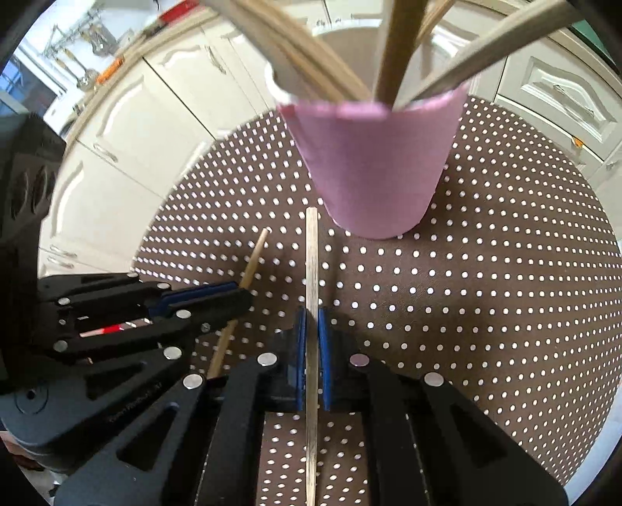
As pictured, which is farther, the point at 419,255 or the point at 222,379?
the point at 419,255

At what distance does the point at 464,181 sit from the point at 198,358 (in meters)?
0.24

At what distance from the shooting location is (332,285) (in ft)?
0.49

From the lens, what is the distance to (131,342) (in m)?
0.07

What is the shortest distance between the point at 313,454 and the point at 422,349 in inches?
3.59

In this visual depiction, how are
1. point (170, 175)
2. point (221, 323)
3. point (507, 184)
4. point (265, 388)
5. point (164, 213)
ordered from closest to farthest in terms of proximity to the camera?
point (265, 388) < point (221, 323) < point (507, 184) < point (164, 213) < point (170, 175)

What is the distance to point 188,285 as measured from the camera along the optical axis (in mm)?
179

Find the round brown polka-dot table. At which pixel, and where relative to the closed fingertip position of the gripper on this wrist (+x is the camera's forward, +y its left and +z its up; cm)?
(485, 292), offset (-0.8, -11.0, 1.2)

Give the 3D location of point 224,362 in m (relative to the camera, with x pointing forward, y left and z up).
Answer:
(0.152, 0.061, -0.078)

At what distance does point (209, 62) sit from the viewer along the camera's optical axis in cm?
55.6

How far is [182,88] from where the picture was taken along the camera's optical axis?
0.72 m

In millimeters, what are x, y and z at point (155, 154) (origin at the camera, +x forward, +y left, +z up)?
(834, 686, 437)

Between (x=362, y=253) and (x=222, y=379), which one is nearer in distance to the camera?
(x=222, y=379)

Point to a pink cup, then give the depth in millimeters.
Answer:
[373, 164], 76 millimeters

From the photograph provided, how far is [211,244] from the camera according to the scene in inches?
7.21

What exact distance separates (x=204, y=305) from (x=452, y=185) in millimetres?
175

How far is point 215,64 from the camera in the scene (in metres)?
0.57

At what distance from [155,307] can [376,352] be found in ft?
0.41

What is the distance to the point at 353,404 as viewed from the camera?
0.205 ft
